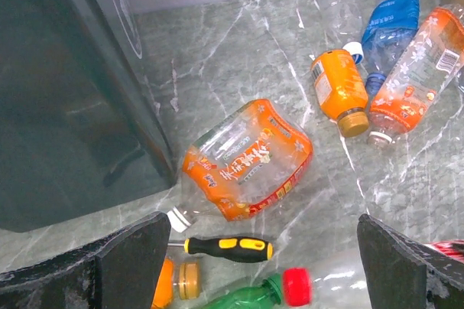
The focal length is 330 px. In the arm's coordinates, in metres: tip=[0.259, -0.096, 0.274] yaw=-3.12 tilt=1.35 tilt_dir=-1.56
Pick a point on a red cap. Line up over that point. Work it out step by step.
Red cap: at (297, 287)
Spot straight below the gripper: (266, 290)
Gap right in the image ≈ 0.027 m
Gap up in the image ≈ -0.009 m
Image right, in the arm's axes = (cos(yaw), sin(yaw)) = (cos(-3.12), sin(-3.12)) = (-1.000, -0.022)
Image up, in the arm's axes = (-sin(yaw), cos(yaw)) = (0.022, -1.000)
Move = gap right × image right + gap up × image up = 0.027 × (-1.000, -0.022) + (-0.009) × (0.022, -1.000) = (-0.027, 0.008) m
New position = tip + move = (0.259, -0.096) + (-0.027, 0.008) = (0.232, -0.088) m
Distance to move = √((-0.027)² + 0.008²) = 0.028 m
Lined up to begin with (within 0.02 m)? 0.028 ≥ 0.02, so no
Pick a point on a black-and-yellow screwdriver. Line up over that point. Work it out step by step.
Black-and-yellow screwdriver: at (237, 248)
Spot straight below the gripper: (266, 290)
Gap right in the image ≈ -0.034 m
Gap up in the image ≈ 0.045 m
Image right, in the arm's axes = (cos(yaw), sin(yaw)) = (cos(-3.12), sin(-3.12)) = (-1.000, -0.022)
Image up, in the arm's axes = (-sin(yaw), cos(yaw)) = (0.022, -1.000)
Move = gap right × image right + gap up × image up = -0.034 × (-1.000, -0.022) + 0.045 × (0.022, -1.000) = (0.035, -0.044) m
New position = tip + move = (0.259, -0.096) + (0.035, -0.044) = (0.294, -0.140) m
Distance to move = √(0.035² + (-0.044)²) = 0.056 m
Lined up to begin with (within 0.02 m)? 0.056 ≥ 0.02, so no
